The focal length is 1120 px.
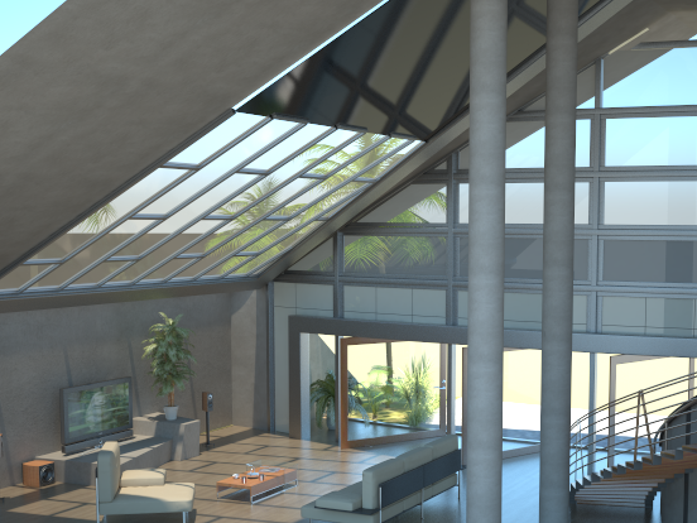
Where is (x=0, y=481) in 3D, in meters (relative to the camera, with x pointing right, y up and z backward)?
(-5.16, -3.30, -17.04)

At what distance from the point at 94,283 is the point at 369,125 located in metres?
4.77

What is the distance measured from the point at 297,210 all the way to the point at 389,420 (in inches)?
181

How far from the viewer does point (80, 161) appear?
12.6m

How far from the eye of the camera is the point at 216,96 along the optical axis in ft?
41.0

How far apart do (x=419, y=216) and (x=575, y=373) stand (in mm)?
11980

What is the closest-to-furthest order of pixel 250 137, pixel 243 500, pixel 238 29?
pixel 238 29, pixel 250 137, pixel 243 500

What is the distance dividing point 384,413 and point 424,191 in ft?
13.5

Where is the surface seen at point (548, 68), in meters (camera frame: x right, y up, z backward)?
(2.42, 2.33, -13.58)

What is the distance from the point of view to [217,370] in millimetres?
21725

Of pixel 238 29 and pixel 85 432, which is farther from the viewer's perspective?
pixel 85 432

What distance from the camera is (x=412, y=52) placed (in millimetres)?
13581

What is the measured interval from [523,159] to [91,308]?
742 centimetres

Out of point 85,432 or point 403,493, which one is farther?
point 85,432

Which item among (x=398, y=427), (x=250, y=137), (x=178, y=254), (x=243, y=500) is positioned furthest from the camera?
(x=398, y=427)

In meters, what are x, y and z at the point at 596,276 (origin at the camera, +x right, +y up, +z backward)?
(3.89, -0.22, -17.35)

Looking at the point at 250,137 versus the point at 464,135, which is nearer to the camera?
the point at 250,137

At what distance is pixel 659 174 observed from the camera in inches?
663

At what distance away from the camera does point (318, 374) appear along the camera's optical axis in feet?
75.5

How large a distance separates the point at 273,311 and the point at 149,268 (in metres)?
4.41

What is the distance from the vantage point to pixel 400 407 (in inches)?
799

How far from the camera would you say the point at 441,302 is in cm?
1891

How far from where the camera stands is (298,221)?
728 inches
